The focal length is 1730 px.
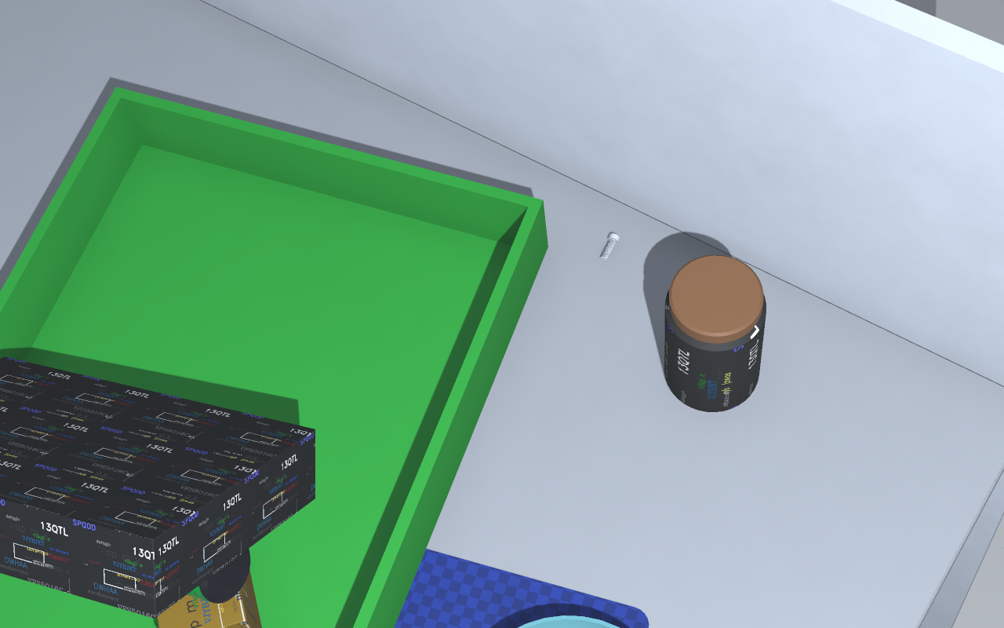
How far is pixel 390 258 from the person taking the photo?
4.914 ft

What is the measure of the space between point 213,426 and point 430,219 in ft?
1.061

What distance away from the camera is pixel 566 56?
1.373 metres

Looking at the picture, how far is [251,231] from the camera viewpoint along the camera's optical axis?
1.523 metres

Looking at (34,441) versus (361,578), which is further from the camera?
(361,578)

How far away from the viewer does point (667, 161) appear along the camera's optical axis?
1.415m

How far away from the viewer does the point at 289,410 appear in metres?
1.434

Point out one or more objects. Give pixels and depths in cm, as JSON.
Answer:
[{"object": "box", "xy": [136, 486], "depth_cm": 117.4}, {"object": "jar", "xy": [714, 333], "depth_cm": 129.3}]

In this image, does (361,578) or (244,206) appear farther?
(244,206)

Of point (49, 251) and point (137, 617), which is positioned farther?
point (49, 251)

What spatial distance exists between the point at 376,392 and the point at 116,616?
0.275m

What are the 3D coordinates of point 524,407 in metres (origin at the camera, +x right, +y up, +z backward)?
(0.018, -0.077, -1.422)

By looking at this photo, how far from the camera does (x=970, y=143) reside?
46.15 inches

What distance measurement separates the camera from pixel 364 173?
1.478 meters

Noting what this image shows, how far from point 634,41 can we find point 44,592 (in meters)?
0.634

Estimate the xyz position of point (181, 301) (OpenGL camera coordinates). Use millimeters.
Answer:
(-277, 11, -1494)

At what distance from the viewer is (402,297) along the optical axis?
4.849ft

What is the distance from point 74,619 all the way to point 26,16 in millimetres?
623
